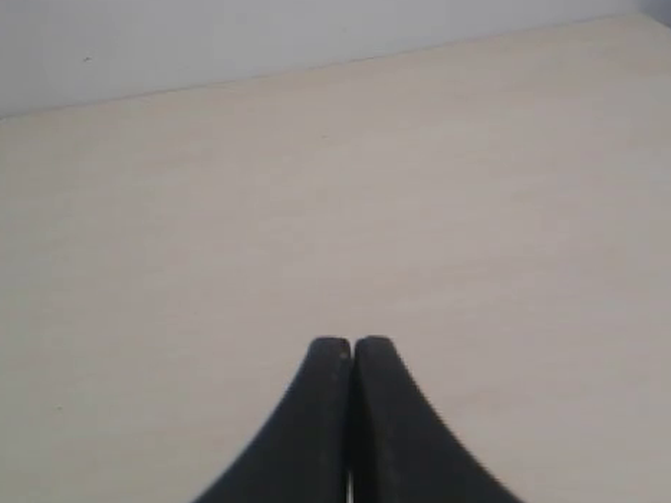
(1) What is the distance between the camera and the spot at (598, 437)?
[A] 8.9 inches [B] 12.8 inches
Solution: B
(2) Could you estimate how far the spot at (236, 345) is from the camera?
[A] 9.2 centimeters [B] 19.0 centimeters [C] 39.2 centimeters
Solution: C
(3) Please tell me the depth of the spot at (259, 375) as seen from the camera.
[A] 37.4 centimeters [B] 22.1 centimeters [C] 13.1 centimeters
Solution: A
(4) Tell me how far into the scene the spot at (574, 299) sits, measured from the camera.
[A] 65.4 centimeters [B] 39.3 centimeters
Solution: B
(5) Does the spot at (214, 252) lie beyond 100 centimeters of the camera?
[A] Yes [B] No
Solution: B
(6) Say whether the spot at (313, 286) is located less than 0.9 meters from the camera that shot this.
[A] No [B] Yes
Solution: B
